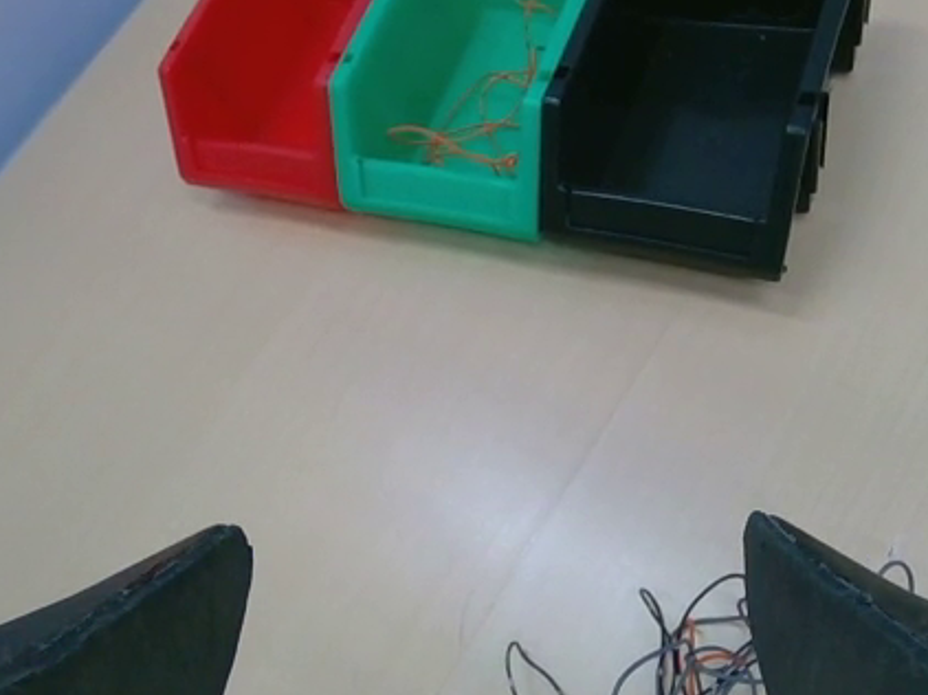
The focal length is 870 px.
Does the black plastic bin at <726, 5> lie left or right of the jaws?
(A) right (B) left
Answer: (A)
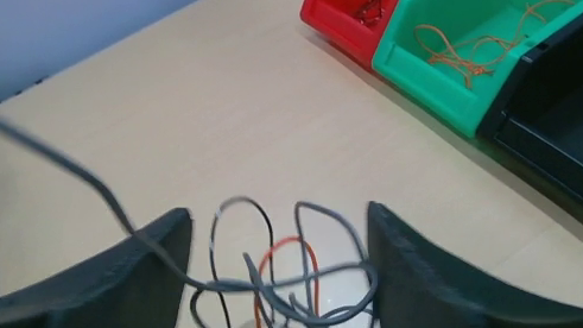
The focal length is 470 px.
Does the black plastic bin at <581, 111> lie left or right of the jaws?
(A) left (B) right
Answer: (B)
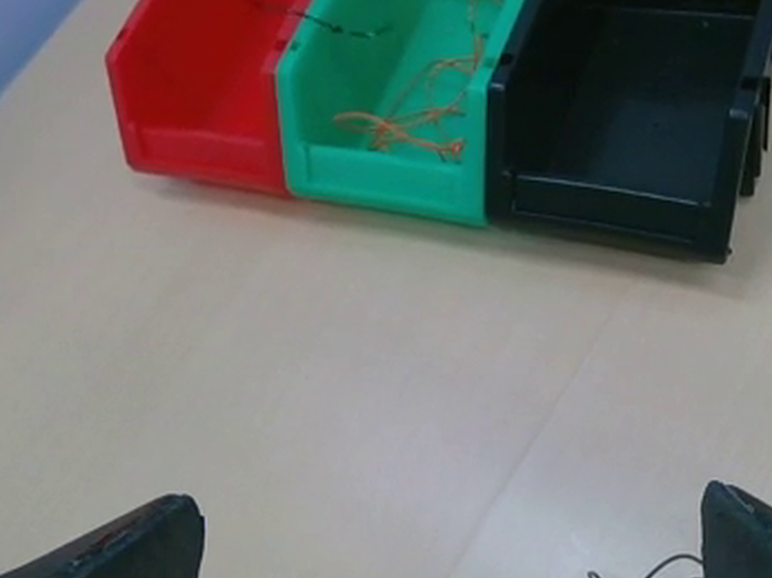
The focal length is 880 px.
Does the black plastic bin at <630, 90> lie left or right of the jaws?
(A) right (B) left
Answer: (A)
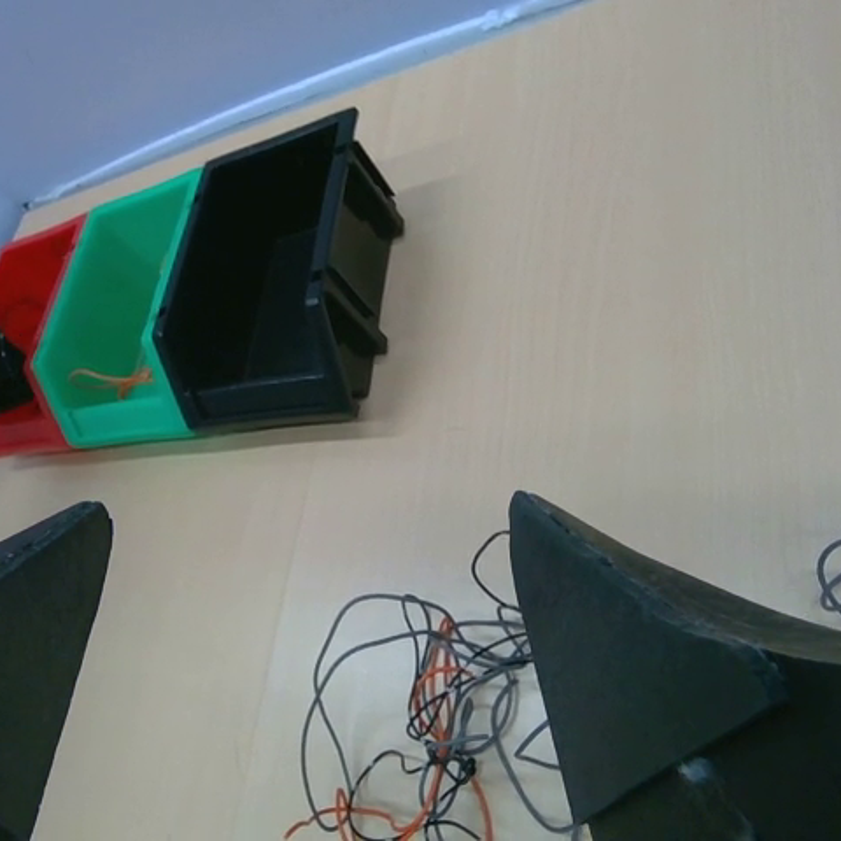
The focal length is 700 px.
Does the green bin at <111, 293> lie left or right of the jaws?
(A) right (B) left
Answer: (B)
